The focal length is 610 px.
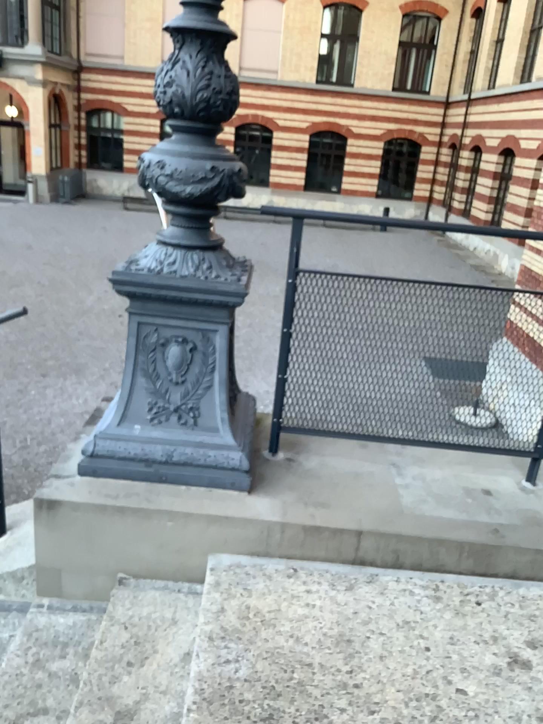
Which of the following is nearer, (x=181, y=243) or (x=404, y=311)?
(x=181, y=243)

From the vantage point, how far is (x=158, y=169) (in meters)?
2.01

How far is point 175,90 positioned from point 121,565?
1663mm

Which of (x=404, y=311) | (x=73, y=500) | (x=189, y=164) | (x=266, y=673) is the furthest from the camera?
(x=404, y=311)

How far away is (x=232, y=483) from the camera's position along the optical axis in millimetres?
2246

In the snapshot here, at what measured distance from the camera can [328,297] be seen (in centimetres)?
229

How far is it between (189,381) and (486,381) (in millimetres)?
1163

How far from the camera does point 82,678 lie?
1.80 metres

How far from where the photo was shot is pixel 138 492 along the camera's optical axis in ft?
7.13

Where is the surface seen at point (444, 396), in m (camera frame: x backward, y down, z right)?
(-2.42, 0.17, 0.69)

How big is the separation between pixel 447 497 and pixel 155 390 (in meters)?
1.20

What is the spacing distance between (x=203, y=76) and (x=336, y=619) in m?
1.78

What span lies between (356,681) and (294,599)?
0.35 metres

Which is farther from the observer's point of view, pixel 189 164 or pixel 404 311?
pixel 404 311

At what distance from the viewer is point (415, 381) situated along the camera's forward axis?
7.87 feet

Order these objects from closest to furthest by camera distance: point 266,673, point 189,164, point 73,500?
1. point 266,673
2. point 189,164
3. point 73,500

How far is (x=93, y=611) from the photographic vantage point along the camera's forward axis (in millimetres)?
2217

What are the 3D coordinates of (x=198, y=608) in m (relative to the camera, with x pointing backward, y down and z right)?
(-2.08, 0.87, -0.25)

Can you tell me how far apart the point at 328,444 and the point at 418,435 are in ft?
1.26

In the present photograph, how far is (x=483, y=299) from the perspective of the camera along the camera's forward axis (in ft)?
7.50

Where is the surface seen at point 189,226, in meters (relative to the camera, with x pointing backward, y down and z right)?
(-2.12, -0.45, -0.28)

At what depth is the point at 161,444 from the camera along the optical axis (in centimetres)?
221

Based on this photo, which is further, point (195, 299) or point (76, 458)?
point (76, 458)
